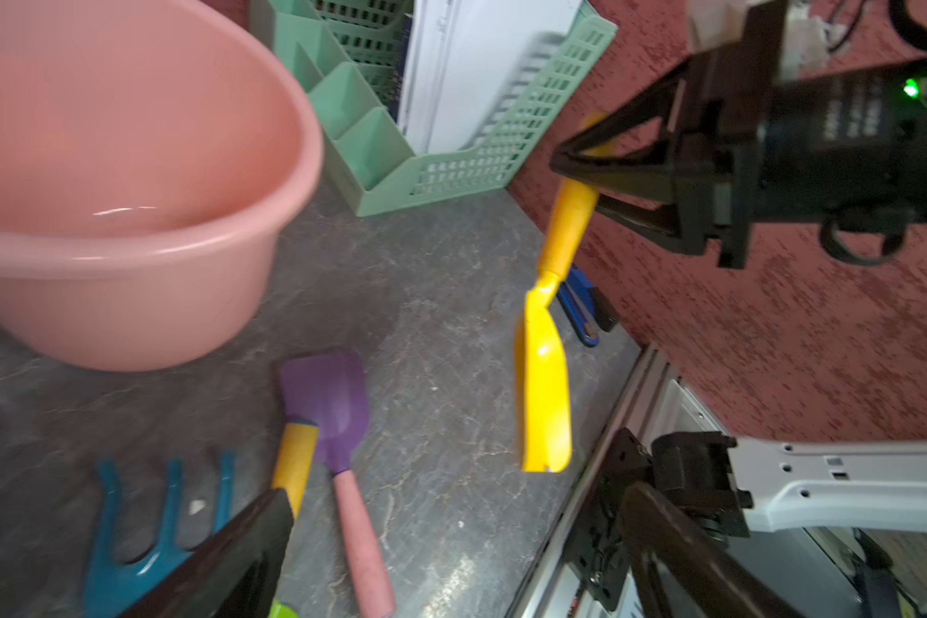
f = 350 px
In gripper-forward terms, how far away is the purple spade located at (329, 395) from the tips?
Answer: 18.8 cm
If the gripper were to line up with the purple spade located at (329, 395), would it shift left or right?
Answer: Left
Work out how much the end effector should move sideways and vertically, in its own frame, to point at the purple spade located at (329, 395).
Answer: 11.6 cm to the left, 12.4 cm down
